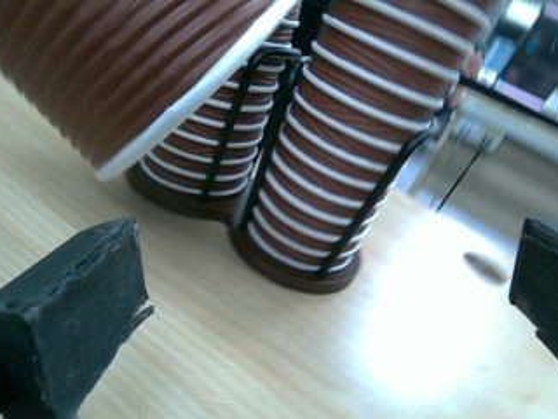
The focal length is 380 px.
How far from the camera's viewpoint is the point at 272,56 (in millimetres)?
238

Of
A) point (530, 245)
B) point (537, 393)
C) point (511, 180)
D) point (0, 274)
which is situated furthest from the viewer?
point (511, 180)

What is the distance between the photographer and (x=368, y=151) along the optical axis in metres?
0.213

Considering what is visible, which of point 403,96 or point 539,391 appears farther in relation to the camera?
point 539,391

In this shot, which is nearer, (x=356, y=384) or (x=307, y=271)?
(x=356, y=384)

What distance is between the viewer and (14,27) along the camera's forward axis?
0.092m

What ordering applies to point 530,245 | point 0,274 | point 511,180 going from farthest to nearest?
point 511,180, point 0,274, point 530,245

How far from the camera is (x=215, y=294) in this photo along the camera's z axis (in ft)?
0.742

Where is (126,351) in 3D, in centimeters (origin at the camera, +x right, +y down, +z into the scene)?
(-7.0, 6.5, 17.6)

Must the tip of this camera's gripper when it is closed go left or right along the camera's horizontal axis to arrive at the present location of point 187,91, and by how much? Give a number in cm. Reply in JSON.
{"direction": "left", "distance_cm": 3.5}

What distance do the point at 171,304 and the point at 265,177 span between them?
3.92 inches

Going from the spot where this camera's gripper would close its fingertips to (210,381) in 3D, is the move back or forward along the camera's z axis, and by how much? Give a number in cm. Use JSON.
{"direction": "forward", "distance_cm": 6.6}

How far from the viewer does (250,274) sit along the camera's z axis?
0.252 metres

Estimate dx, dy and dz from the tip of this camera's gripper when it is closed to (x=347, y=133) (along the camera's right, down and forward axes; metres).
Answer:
(0.024, -0.048, 0.097)

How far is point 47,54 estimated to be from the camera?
9.3 cm

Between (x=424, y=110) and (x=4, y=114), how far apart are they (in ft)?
1.049

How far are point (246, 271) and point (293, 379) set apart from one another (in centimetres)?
8.1

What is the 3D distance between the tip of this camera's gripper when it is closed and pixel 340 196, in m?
0.119

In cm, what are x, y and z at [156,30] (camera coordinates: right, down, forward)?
(-2.8, -4.0, 8.6)

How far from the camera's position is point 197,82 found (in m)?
0.089

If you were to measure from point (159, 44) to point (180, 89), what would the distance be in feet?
0.035

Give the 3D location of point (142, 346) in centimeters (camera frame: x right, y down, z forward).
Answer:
(-6.4, 6.5, 18.1)

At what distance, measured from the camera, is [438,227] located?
17.08 inches

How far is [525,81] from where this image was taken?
1593 millimetres

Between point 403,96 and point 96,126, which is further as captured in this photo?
point 403,96

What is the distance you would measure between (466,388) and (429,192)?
1.448 metres

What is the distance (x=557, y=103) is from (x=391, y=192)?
134.5 centimetres
